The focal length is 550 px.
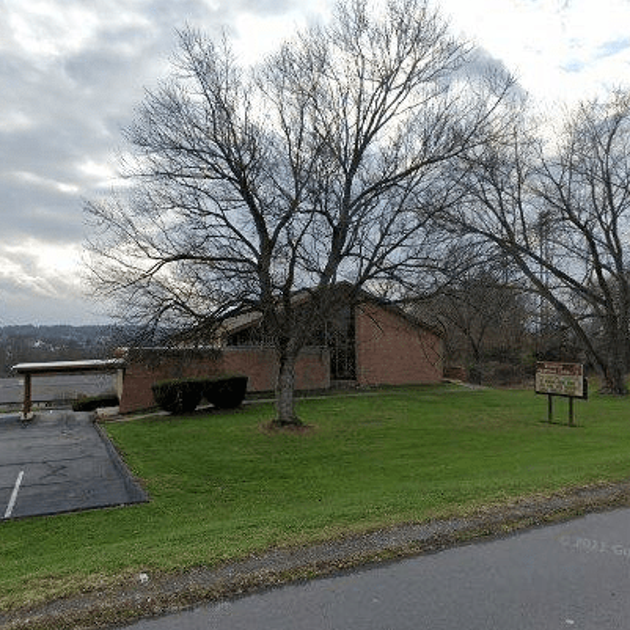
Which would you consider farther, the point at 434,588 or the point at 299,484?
the point at 299,484

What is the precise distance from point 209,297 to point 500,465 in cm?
995

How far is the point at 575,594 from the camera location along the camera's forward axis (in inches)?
157

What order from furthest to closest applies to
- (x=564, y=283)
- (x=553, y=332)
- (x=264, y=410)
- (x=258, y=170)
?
(x=553, y=332) → (x=564, y=283) → (x=264, y=410) → (x=258, y=170)

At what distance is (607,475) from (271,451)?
8.79 metres

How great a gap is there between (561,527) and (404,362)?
95.6 ft

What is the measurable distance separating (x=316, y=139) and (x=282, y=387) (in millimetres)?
8082

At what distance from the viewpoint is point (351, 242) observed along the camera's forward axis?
705 inches

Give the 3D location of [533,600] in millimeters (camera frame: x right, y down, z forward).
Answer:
(1510, 1989, 3865)

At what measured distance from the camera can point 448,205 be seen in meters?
19.0

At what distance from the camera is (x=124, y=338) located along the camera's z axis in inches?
655

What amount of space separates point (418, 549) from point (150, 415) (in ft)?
73.4

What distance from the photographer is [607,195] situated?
29972mm

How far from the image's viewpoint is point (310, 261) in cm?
1832

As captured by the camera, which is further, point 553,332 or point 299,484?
point 553,332

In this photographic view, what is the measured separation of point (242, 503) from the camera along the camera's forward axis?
902cm

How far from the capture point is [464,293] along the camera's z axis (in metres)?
19.0

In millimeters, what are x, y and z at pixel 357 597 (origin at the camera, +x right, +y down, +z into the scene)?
(297, 2016, 3890)

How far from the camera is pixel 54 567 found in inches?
196

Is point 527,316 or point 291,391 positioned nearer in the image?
point 291,391

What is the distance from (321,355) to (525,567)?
28.5m

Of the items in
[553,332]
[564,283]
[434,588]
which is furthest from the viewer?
[553,332]

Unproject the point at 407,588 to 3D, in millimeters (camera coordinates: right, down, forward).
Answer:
(679, 2021, 4059)
